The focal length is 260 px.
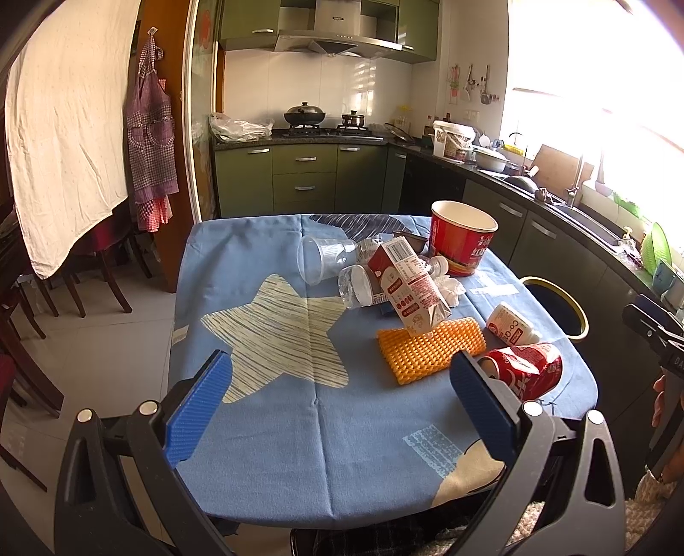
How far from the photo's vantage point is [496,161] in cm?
116.8

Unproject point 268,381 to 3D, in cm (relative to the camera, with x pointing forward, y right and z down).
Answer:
(26.5, -7.7, 11.1)

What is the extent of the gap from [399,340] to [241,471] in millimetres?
229

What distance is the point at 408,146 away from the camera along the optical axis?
1620 mm

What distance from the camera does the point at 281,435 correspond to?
21.5 centimetres

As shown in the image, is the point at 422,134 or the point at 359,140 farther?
the point at 422,134

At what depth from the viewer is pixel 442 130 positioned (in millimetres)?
1182

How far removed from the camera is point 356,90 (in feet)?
6.25

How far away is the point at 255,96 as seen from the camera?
1707 mm

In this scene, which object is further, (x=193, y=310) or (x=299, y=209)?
(x=299, y=209)

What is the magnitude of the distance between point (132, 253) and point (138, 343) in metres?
0.96

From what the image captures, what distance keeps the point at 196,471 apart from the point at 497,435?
24.7 centimetres

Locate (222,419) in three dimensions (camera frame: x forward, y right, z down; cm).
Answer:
(21.9, -11.8, 14.1)

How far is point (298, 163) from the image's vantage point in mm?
1699

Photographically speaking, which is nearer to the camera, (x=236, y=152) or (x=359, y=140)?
(x=236, y=152)

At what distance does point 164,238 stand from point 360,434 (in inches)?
56.47

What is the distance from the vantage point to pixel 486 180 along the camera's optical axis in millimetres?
986
